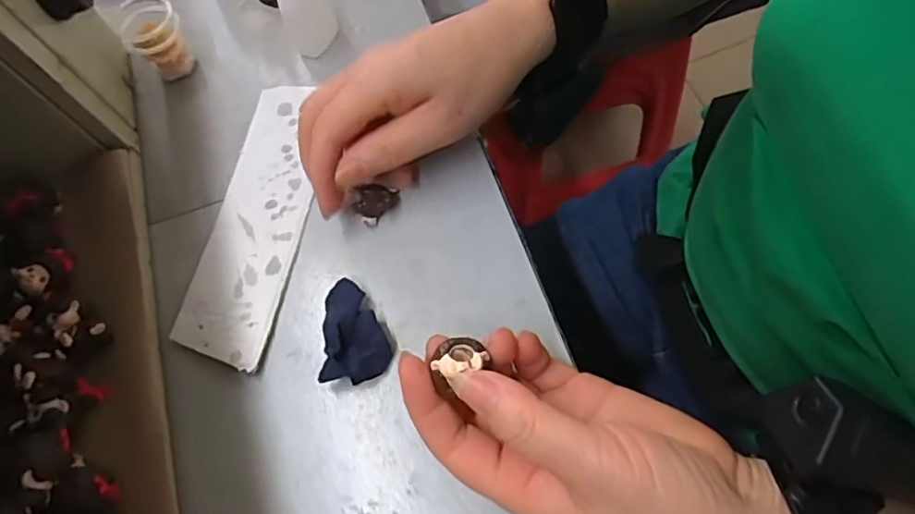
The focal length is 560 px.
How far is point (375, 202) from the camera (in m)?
0.312
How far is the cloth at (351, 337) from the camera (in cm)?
29.3
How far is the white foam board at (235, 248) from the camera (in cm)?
33.5
